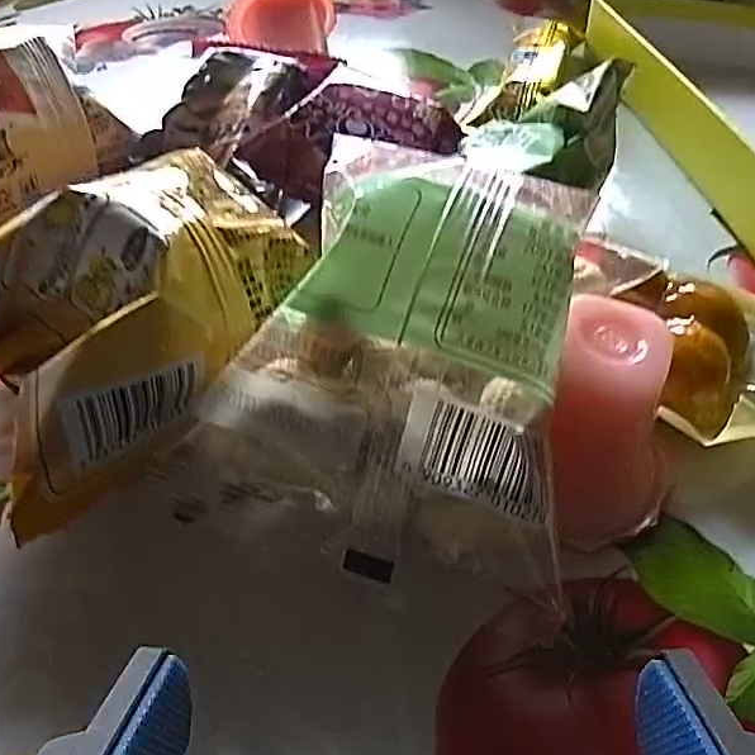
Tell me the move, in the camera's own directions (left/right, up/down, forward/back), that brings the green label located at 444,265 to where the pink jelly cup located at 281,14 is. Report lengths in centimeters. Positive means right and down and forward.

-5.7, -14.7, +14.5

Is the green label located at 444,265 too wide to fit in the gripper, which opens to 2 centimetres? Answer yes or no.

yes

